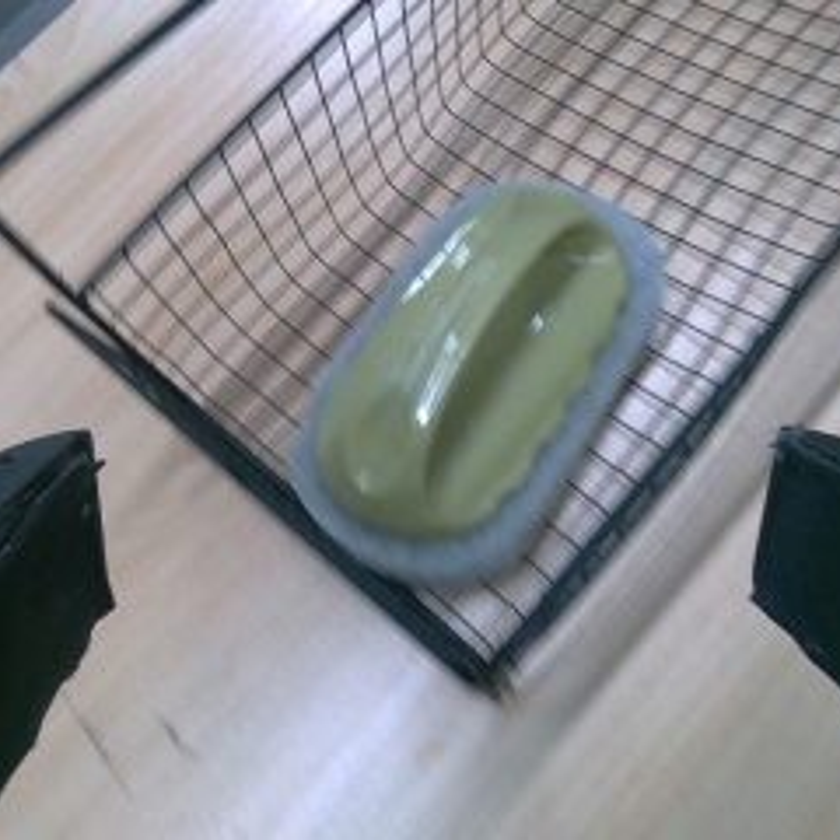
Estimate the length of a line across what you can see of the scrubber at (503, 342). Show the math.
True span ≈ 12.7 cm
Edges: (359, 559), (598, 201)
Span in the image = √((598 - 359)² + (559 - 201)²) = 430 px
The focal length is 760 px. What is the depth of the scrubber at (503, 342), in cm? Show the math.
Depth = focal length · true span / span in the image = 760 · 12.7 / 430 = 22.4 cm
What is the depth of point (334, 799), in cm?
21.4
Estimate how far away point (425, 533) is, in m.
0.216
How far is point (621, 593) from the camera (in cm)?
21.6
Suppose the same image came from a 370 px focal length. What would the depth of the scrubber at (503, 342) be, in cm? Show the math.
Depth = focal length · true span / span in the image = 370 · 12.7 / 430 = 10.9 cm
